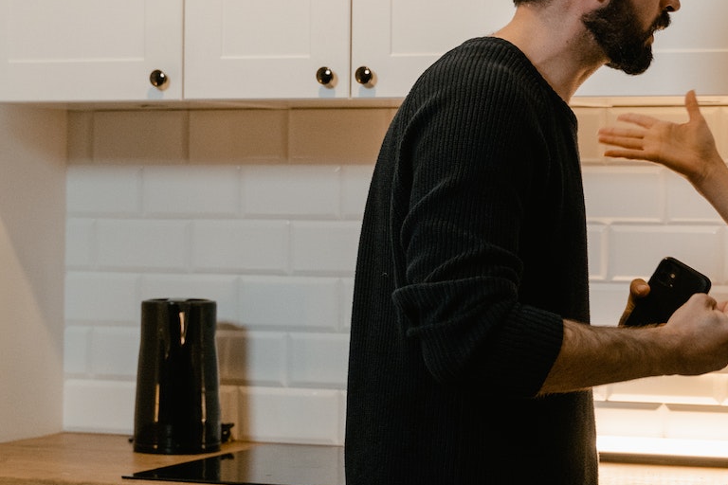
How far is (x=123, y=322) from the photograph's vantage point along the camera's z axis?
3228 millimetres

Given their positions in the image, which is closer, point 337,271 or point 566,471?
point 566,471

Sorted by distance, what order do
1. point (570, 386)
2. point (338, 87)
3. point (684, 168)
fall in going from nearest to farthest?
point (570, 386) < point (684, 168) < point (338, 87)

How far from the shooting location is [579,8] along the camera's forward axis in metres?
1.90

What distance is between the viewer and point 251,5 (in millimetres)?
2709

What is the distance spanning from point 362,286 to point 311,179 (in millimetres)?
1239

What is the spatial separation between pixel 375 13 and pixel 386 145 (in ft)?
2.72

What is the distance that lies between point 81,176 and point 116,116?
153 mm

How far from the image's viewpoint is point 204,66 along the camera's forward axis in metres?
2.75

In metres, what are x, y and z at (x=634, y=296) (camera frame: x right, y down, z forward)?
(0.37, 0.08, 2.06)

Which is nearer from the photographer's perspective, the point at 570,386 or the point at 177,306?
the point at 570,386

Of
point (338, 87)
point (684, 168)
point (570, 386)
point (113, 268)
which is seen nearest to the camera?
point (570, 386)

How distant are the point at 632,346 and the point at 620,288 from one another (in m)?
1.09

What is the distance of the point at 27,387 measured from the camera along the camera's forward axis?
3.16 metres

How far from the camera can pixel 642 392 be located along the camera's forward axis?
279 cm

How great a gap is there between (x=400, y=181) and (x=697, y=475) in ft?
3.55

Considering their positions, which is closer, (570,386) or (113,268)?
(570,386)

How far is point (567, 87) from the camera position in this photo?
76.4 inches

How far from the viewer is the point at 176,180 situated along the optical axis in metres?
3.17

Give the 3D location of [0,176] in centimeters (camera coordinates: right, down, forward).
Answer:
(-72, -13, 308)

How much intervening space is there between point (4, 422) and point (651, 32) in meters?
1.68

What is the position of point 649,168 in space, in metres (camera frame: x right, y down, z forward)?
(0.53, -0.14, 2.78)

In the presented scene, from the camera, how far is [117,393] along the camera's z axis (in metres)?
3.22
